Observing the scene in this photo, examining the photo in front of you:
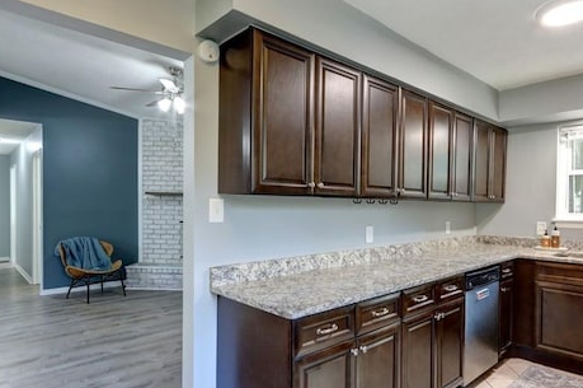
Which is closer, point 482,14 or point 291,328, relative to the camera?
point 291,328

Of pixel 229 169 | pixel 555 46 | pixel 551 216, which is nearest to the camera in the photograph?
pixel 229 169

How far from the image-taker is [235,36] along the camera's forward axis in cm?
194

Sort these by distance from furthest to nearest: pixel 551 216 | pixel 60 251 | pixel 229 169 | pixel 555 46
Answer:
pixel 60 251 → pixel 551 216 → pixel 555 46 → pixel 229 169

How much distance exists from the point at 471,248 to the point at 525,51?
186 cm

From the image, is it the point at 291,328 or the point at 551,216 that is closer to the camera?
the point at 291,328

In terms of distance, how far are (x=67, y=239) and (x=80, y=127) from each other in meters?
1.68

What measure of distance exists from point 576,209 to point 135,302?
5368 millimetres

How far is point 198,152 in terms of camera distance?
1960mm

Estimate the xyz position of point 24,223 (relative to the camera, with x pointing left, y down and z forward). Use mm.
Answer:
(4821, 562, 7361)

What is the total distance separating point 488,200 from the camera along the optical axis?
3.50m

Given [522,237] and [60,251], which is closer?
[522,237]

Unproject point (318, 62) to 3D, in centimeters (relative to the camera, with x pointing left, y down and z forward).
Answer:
(-16, -71, 205)

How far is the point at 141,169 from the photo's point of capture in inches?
256

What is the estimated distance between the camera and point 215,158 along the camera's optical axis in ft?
6.59

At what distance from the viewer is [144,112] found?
6.33 m

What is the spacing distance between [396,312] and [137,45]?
1865mm

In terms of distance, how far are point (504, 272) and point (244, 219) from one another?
7.35 ft

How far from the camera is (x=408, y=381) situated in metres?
1.96

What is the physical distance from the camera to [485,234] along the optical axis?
388 centimetres

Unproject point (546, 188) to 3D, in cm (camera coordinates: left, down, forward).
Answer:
(-257, -5, 344)

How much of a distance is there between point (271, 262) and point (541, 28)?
227 centimetres

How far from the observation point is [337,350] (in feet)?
5.35
